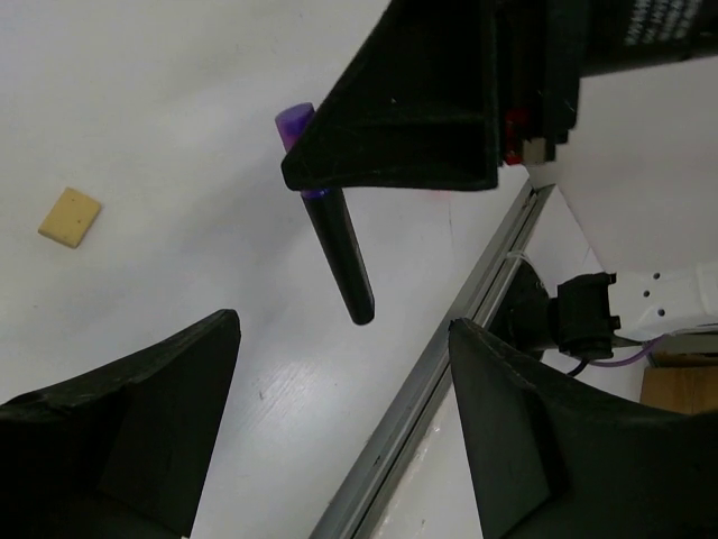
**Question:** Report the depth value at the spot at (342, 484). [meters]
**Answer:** 0.375 metres

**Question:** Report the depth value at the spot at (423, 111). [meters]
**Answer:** 0.152 metres

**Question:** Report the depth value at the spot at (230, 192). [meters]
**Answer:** 0.359 metres

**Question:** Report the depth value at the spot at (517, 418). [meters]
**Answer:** 0.083 metres

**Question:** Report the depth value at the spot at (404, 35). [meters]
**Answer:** 0.142 metres

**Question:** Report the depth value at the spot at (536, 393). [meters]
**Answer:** 0.080 metres

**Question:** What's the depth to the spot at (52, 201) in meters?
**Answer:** 0.278 metres

